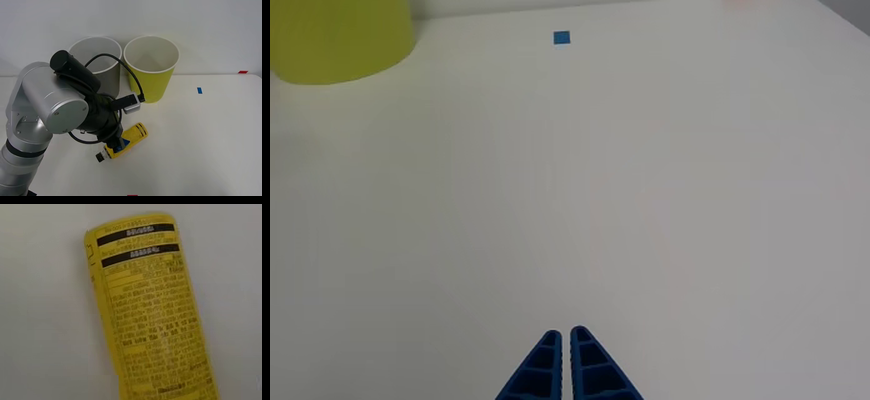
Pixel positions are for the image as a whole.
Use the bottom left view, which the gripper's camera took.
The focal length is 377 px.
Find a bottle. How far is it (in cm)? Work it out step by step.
Location: (158, 341)
Edges: (118, 392), (211, 369)
Size in the image = sqrt((211 - 118)^2 + (392 - 369)^2) = 96 px
Physical size ≈ 5.9 cm
Depth = focal length * physical size / size in the image = 377 * 5.9 / 96 = 23.2 cm
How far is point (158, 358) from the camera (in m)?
0.217
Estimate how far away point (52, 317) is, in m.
0.287
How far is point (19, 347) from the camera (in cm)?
28.9
